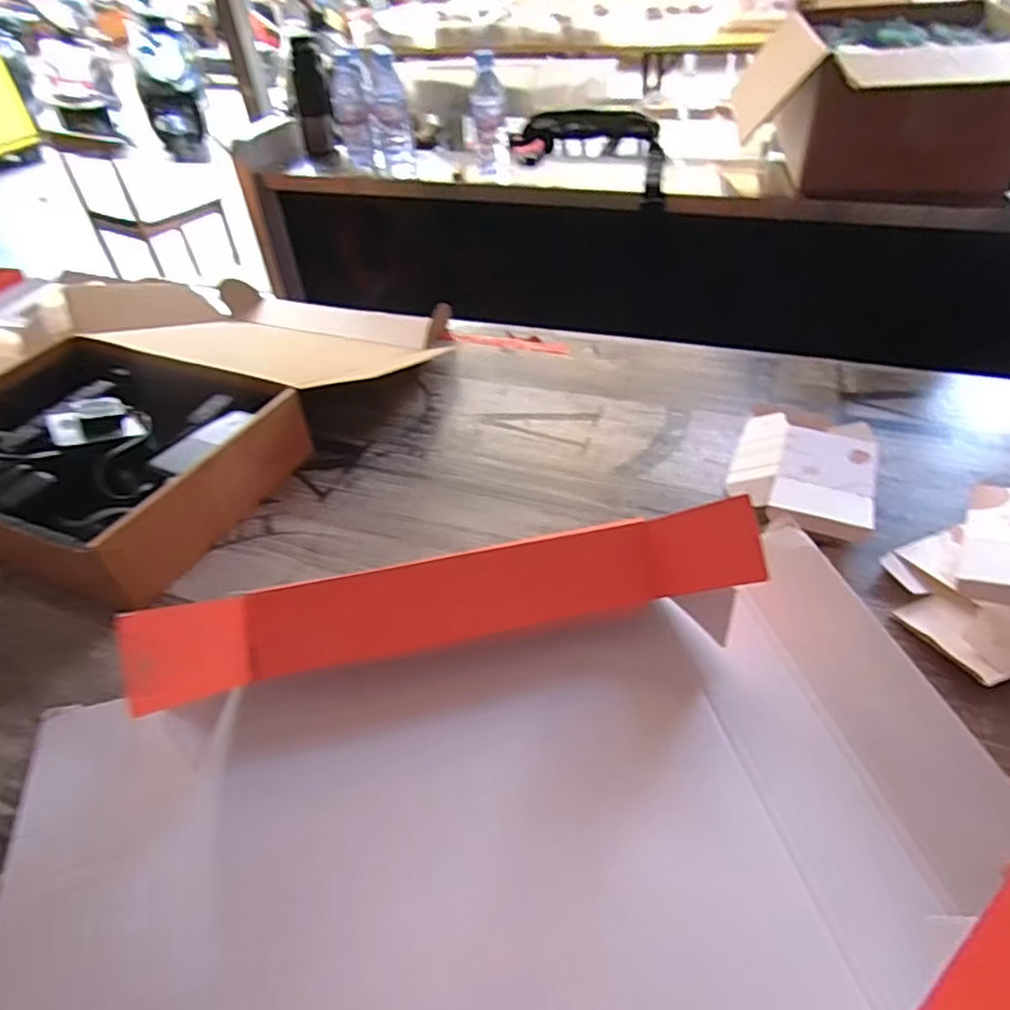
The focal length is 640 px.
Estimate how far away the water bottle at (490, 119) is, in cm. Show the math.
Edge pixels: (485, 51), (490, 173)
Physical span ≈ 21.5 cm
Apparent span = √((490 - 485)² + (173 - 51)²) = 122 px
Depth = focal length · physical span / apparent span = 640 · 21.5 / 122 = 112.8 cm
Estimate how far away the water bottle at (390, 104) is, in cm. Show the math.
Edge pixels: (378, 46), (405, 177)
Physical span ≈ 26.0 cm
Apparent span = √((405 - 378)² + (177 - 46)²) = 134 px
Depth = focal length · physical span / apparent span = 640 · 26.0 / 134 = 124.2 cm
